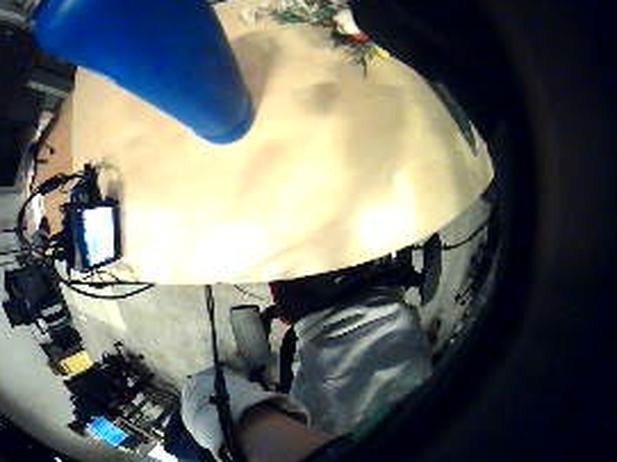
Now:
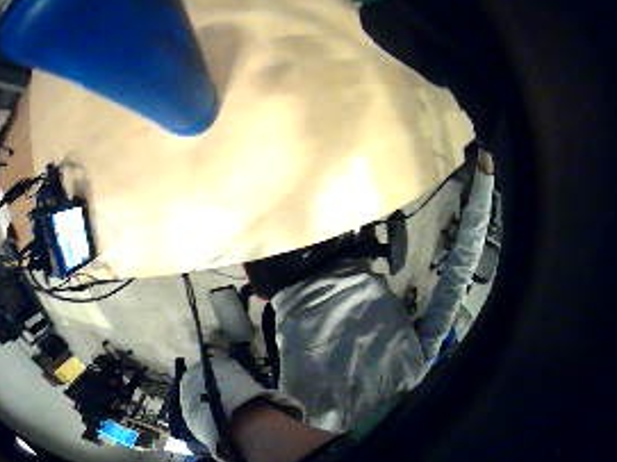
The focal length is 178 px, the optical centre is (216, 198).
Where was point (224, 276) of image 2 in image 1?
[247, 294]
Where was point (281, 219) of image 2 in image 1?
[312, 239]
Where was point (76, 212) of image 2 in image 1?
[106, 211]
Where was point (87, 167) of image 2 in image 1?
[123, 169]
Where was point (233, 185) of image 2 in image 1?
[265, 199]
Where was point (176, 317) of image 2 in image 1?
[193, 328]
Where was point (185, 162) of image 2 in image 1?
[218, 172]
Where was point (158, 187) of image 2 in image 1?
[189, 195]
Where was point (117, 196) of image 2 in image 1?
[149, 200]
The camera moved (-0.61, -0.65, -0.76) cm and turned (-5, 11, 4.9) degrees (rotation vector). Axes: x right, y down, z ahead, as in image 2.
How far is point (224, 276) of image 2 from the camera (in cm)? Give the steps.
Same point in image 1: (247, 294)
Lens distortion: too large to triangulate
Estimated depth ≈ 117.2 cm
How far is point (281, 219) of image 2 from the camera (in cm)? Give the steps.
Same point in image 1: (312, 239)
Lens distortion: too large to triangulate
Estimated depth ≈ 29.6 cm
